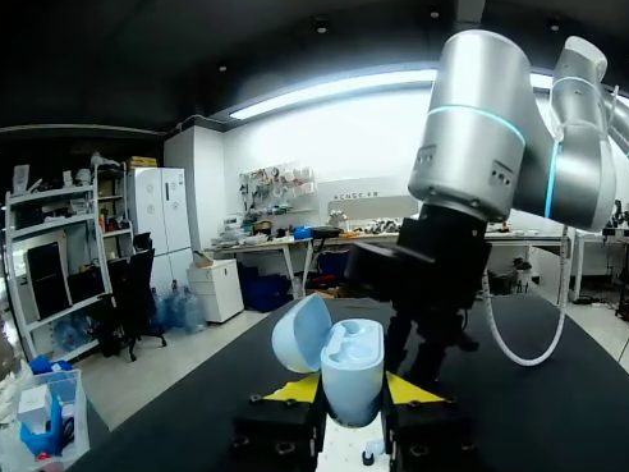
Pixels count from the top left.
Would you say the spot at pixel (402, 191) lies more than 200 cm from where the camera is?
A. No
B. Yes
B
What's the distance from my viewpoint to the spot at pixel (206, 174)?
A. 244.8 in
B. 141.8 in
B
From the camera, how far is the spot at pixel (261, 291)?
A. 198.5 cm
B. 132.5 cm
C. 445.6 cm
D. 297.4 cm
D
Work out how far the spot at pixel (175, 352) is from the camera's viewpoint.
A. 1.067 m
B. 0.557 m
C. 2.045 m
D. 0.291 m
C
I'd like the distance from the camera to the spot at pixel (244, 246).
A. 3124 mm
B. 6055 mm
A
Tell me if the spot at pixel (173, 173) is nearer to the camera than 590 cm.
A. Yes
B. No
A
